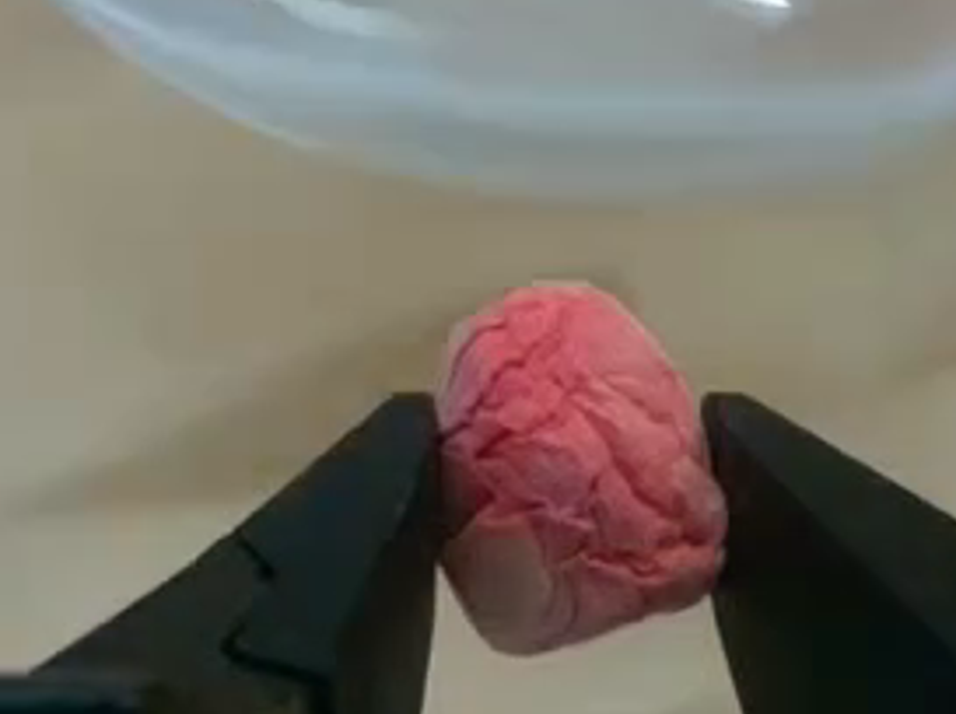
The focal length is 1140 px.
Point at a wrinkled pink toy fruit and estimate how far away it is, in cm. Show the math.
Location: (576, 404)
Edges: (517, 288), (610, 633)
Apparent size = √((610 − 517)² + (633 − 288)²) = 357 px
Real size ≈ 3.0 cm
Depth = focal length × real size / apparent size = 1140 × 3.0 / 357 = 9.6 cm
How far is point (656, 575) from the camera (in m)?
0.091
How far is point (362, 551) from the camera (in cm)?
7.2
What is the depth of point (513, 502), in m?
0.091
